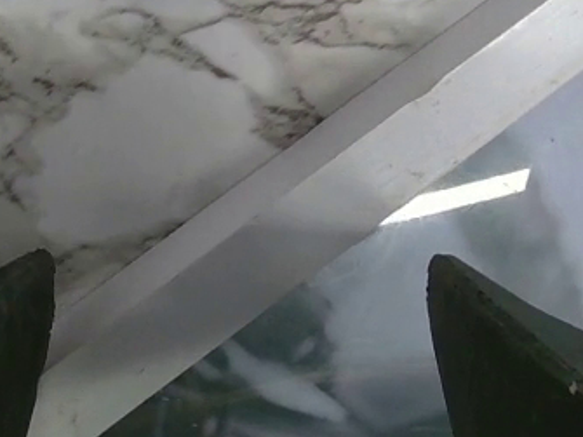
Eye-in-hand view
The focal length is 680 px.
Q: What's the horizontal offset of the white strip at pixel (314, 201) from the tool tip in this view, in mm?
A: It's 16 mm right.
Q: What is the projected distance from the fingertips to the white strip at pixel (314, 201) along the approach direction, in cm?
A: It's 1.4 cm.
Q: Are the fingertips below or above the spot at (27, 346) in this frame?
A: In the frame, the fingertips are above the spot at (27, 346).
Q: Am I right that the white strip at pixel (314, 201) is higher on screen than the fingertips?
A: Yes.
